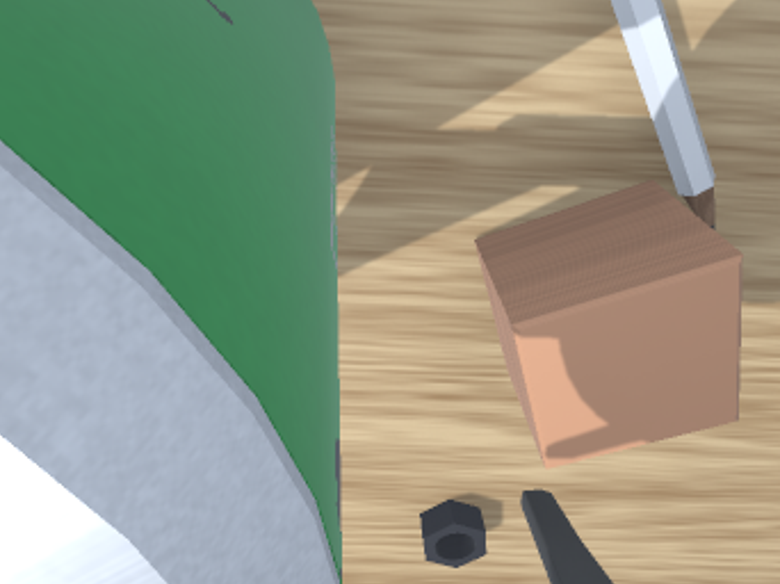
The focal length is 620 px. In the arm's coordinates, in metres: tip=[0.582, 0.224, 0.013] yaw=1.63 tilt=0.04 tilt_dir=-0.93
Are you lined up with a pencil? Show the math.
Pencil: at (660, 74)
Where the gripper would land: (318, 357)
Gap right in the picture ≈ 0.064 m
Gap up in the picture ≈ 0.069 m
Picture right, in the arm's axes = (cos(yaw), sin(yaw)) = (cos(1.63), sin(1.63)) = (-0.059, 0.998)
Picture up, in the arm's axes = (-sin(yaw), cos(yaw)) = (-0.998, -0.059)
Move = gap right × picture right + gap up × picture up = 0.064 × (-0.059, 0.998) + 0.069 × (-0.998, -0.059) = (-0.073, 0.060) m
Goal = tip + move = (0.582, 0.224) + (-0.073, 0.060) = (0.509, 0.284) m
Distance to move = √((-0.073)² + 0.060²) = 0.094 m
Lined up (within 0.02 m)? 0.094 ≥ 0.02, so no
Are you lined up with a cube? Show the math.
Cube: at (616, 322)
Where the gripper would land: (318, 357)
Gap right in the picture ≈ 0.054 m
Gap up in the picture ≈ 0.034 m
Picture right, in the arm's axes = (cos(yaw), sin(yaw)) = (cos(1.63), sin(1.63)) = (-0.059, 0.998)
Picture up, in the arm's axes = (-sin(yaw), cos(yaw)) = (-0.998, -0.059)
Move = gap right × picture right + gap up × picture up = 0.054 × (-0.059, 0.998) + 0.034 × (-0.998, -0.059) = (-0.037, 0.052) m
Goal = tip + move = (0.582, 0.224) + (-0.037, 0.052) = (0.545, 0.276) m
Distance to move = √((-0.037)² + 0.052²) = 0.064 m
Lined up (within 0.02 m)? 0.064 ≥ 0.02, so no
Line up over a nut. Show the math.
Nut: at (452, 546)
Where the gripper would land: (318, 357)
Gap right in the picture ≈ 0.043 m
Gap up in the picture ≈ -0.072 m
Picture right, in the arm's axes = (cos(yaw), sin(yaw)) = (cos(1.63), sin(1.63)) = (-0.059, 0.998)
Picture up, in the arm's axes = (-sin(yaw), cos(yaw)) = (-0.998, -0.059)
Move = gap right × picture right + gap up × picture up = 0.043 × (-0.059, 0.998) + (-0.072) × (-0.998, -0.059) = (0.069, 0.047) m
Goal = tip + move = (0.582, 0.224) + (0.069, 0.047) = (0.651, 0.271) m
Distance to move = √(0.069² + 0.047²) = 0.083 m
Lined up before the move (within 0.02 m)? 0.083 ≥ 0.02, so no
